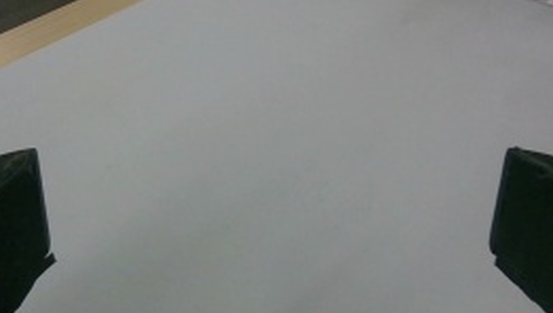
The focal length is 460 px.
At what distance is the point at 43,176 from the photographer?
0.862 ft

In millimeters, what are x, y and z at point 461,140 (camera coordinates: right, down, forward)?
(103, -9, 268)

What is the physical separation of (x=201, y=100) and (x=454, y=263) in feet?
0.583

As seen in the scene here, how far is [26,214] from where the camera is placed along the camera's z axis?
3.06 inches

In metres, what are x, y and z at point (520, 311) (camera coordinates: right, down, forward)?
(0.099, 0.063, 0.202)

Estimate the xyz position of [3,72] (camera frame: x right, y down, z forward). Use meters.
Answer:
(-0.218, -0.066, 0.340)

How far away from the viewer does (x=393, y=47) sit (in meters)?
0.333

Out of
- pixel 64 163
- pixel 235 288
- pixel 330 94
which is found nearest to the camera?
pixel 235 288

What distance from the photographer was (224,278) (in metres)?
0.215

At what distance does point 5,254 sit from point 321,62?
0.277 meters

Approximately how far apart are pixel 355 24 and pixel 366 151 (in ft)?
0.438

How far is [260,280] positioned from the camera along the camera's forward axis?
8.42 inches

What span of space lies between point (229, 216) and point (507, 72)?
204mm

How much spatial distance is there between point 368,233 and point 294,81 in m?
0.125

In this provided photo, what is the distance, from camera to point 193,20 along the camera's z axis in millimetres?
376

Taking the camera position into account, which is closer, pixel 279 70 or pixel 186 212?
pixel 186 212

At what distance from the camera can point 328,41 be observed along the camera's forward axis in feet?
1.124

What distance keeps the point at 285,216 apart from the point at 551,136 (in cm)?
15.6

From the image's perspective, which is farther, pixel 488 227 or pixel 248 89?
pixel 248 89

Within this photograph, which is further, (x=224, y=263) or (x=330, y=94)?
(x=330, y=94)

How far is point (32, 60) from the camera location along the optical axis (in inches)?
13.77

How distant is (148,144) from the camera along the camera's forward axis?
0.909 feet

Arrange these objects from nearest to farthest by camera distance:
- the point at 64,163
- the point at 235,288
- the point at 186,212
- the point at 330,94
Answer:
the point at 235,288 → the point at 186,212 → the point at 64,163 → the point at 330,94
